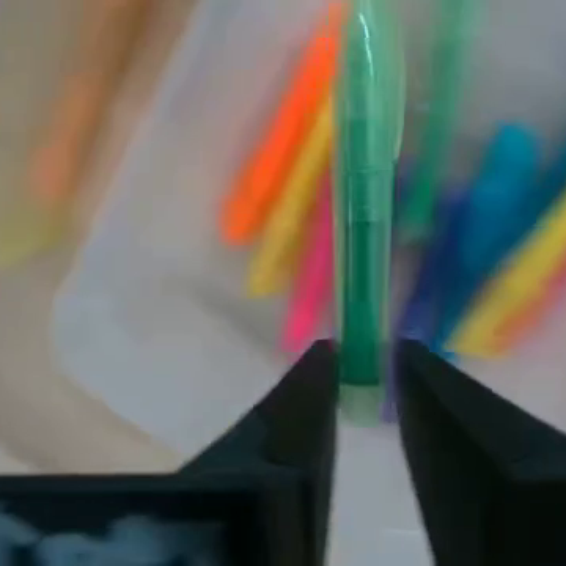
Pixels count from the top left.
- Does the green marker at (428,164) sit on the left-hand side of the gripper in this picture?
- no
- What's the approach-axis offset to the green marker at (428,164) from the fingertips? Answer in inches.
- That'd be 3.1 in.
